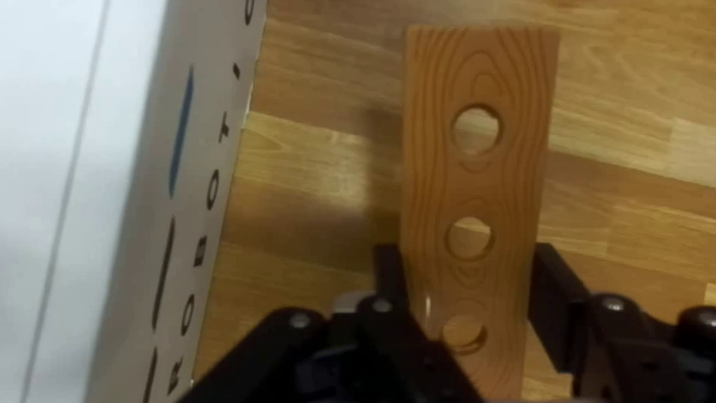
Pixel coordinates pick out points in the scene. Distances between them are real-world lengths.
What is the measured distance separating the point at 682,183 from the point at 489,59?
0.131m

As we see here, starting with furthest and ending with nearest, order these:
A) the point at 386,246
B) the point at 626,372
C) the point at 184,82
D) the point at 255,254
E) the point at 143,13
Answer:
the point at 255,254 > the point at 386,246 > the point at 184,82 > the point at 143,13 > the point at 626,372

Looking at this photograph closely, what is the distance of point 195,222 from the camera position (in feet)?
0.567

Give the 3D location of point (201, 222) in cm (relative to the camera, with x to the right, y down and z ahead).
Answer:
(-5.1, 0.7, 18.2)

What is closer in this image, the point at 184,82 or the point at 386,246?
the point at 184,82

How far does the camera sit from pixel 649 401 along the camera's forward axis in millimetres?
86

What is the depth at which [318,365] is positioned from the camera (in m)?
0.114

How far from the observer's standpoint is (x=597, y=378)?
0.109 metres

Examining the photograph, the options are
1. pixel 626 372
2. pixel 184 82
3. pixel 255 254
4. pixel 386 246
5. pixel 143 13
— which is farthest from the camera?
pixel 255 254

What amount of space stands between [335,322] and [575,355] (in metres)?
0.059

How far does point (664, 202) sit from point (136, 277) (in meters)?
0.203

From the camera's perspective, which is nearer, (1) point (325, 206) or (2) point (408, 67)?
(2) point (408, 67)

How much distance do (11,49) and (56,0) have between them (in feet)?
0.043

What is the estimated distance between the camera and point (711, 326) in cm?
11.4

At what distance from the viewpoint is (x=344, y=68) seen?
223mm

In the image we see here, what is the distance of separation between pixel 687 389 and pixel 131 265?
0.366ft

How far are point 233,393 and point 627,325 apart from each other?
0.082 metres

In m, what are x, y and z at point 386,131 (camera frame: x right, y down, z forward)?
(0.012, -0.028, 0.222)

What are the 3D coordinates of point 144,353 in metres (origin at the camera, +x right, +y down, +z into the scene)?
(-0.057, 0.040, 0.146)

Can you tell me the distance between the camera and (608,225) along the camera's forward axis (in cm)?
22.4

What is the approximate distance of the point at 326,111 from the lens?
0.222 metres

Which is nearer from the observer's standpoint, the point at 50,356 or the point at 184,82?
the point at 50,356

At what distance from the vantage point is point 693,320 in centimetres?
11.7
